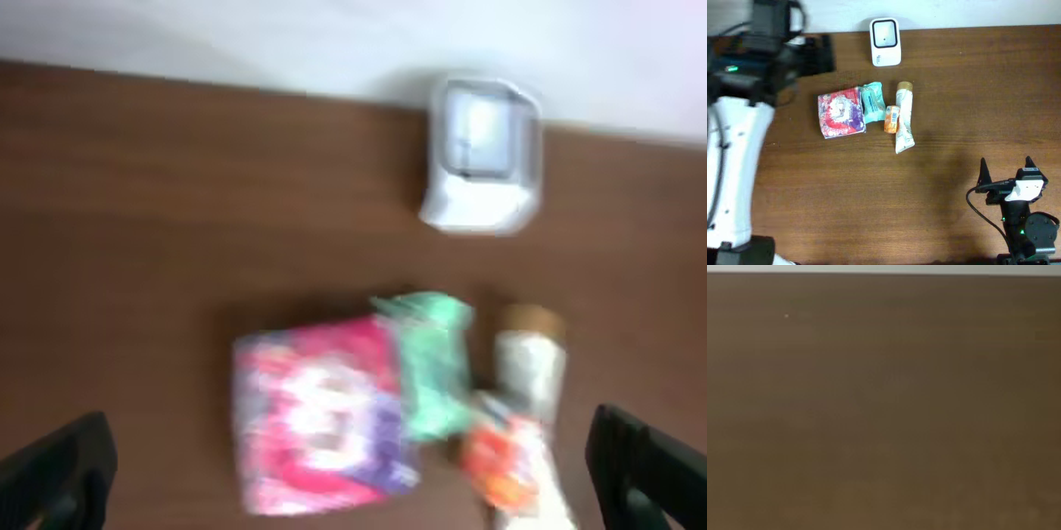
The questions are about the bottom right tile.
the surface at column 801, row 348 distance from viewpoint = 49.1cm
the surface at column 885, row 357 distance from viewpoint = 49.1cm
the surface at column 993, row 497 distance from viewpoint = 36.6cm
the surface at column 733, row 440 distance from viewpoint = 38.4cm
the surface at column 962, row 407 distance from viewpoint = 44.2cm
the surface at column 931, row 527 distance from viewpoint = 34.2cm
